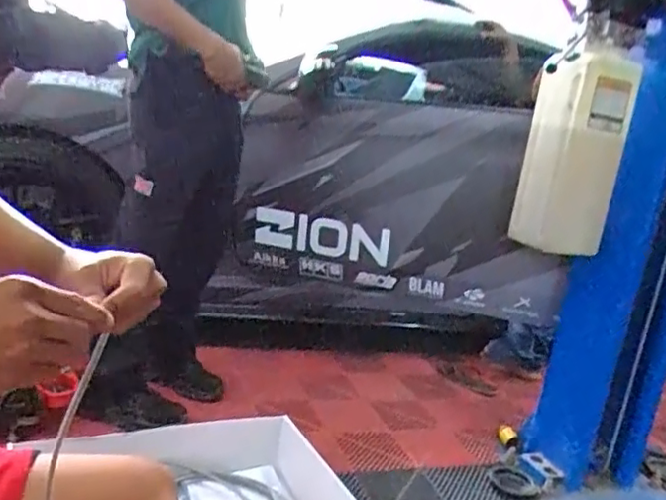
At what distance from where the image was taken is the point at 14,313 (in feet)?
1.278

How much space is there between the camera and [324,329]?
2.354 metres

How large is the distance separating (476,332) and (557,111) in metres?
1.075

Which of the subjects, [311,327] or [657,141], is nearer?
[657,141]

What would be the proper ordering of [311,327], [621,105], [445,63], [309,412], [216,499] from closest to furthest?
[216,499], [621,105], [309,412], [311,327], [445,63]

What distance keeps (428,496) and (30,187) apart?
5.226 ft

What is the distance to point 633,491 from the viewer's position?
168.9cm

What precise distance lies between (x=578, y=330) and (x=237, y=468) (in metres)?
1.003

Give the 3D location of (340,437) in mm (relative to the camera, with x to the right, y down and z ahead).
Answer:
(21, 526, 1711)

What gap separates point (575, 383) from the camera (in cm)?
174.1

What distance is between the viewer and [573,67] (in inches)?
58.42

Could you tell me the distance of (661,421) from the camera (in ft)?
7.197

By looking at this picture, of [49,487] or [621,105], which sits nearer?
[49,487]

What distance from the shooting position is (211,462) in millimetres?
1418

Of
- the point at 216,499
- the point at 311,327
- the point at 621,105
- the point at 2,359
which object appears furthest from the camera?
the point at 311,327

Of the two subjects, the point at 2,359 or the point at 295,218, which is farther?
the point at 295,218

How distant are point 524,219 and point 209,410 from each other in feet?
3.470

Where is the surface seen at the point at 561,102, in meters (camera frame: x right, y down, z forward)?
(0.570, -0.367, 1.524)

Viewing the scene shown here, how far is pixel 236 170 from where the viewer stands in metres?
2.076

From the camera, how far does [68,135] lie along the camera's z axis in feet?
5.673

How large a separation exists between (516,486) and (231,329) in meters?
1.134

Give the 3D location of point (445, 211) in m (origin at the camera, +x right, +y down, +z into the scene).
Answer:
(0.362, -0.123, 1.967)

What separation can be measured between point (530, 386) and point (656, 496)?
2.164 feet
